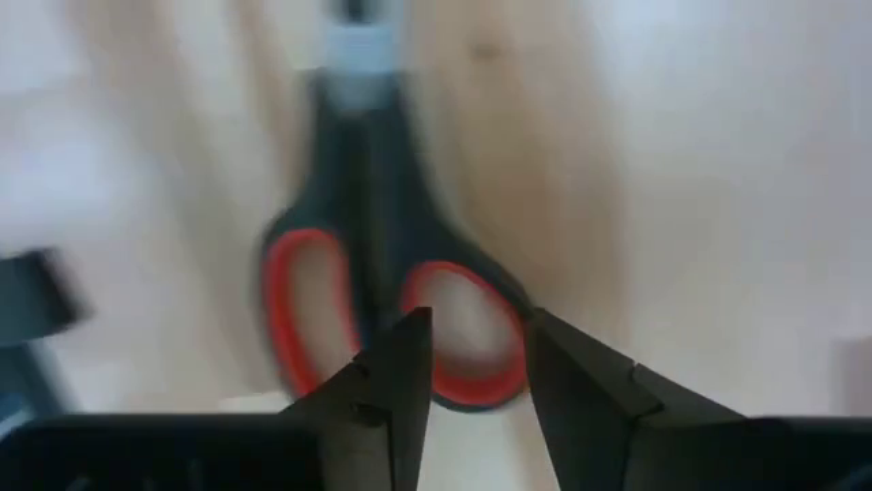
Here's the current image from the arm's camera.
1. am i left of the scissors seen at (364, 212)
no
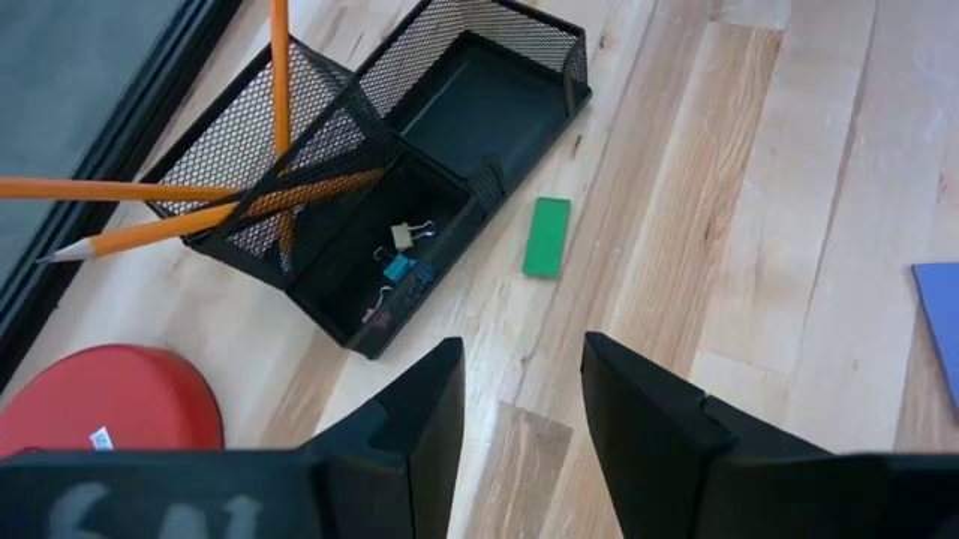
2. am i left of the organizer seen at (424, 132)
no
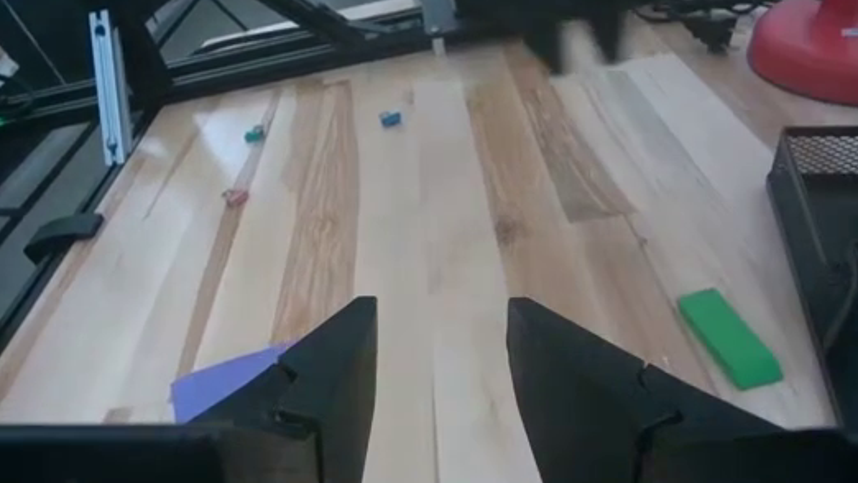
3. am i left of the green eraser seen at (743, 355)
yes
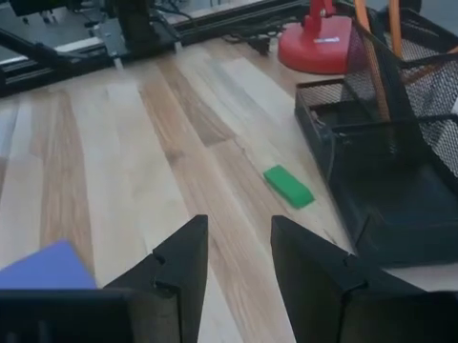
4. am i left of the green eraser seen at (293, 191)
yes
